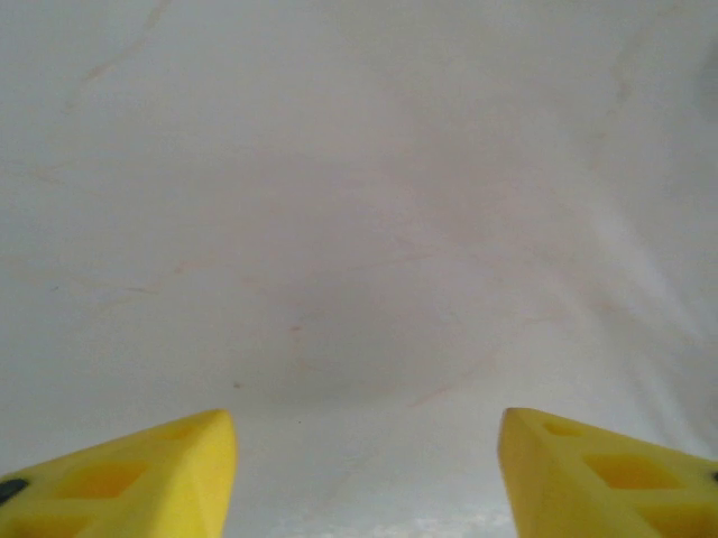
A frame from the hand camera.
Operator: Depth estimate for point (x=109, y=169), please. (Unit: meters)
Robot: Around 0.143 meters.
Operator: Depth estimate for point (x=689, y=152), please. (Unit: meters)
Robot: Around 0.157 meters.
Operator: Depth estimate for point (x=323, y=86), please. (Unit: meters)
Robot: Around 0.150 meters.
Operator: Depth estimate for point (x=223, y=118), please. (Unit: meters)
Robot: Around 0.147 meters.
